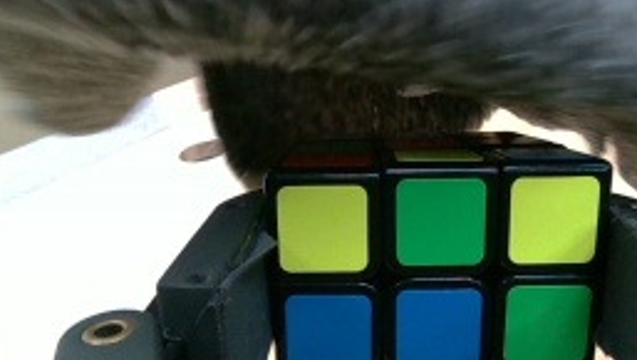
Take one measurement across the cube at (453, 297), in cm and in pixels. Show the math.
Physical size: about 5.7 cm
Edges: (271, 297), (598, 297)
Size in pixels = 598 - 271 = 327 px
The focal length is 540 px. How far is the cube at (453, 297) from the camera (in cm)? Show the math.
Depth = focal length * physical size / size in pixels = 540 * 5.7 / 327 = 9.4 cm
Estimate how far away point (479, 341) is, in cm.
9.5
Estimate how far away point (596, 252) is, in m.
0.091
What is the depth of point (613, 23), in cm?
8.0
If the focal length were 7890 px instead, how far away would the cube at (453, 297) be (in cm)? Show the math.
Depth = focal length * physical size / size in pixels = 7890 * 5.7 / 327 = 137.5 cm
